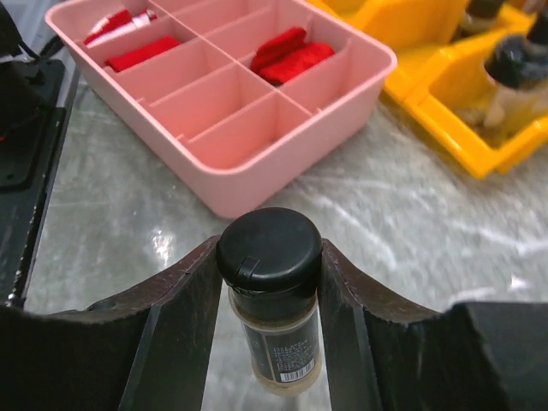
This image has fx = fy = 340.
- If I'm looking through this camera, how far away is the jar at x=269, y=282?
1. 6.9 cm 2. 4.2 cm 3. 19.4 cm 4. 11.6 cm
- 4
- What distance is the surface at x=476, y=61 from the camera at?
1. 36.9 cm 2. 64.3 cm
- 1
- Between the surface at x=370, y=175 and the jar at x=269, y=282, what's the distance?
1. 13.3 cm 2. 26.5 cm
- 2
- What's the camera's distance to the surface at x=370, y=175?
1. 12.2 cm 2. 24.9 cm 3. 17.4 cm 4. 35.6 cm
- 4
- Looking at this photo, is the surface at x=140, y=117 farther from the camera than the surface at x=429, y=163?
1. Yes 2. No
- 2
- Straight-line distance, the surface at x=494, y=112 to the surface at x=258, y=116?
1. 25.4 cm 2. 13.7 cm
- 1
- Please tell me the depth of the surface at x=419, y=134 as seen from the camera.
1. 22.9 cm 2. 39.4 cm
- 2
